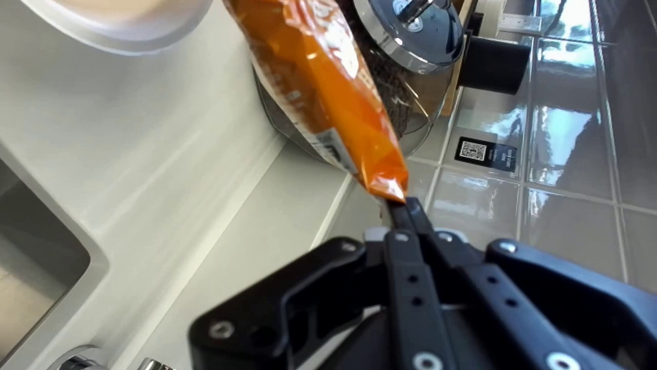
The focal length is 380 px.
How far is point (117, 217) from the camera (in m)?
0.28
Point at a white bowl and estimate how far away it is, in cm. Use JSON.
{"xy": [129, 49], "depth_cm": 18.8}
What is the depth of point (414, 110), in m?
0.39
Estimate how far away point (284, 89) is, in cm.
13.6
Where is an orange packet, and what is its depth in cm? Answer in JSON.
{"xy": [329, 103], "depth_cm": 13.5}
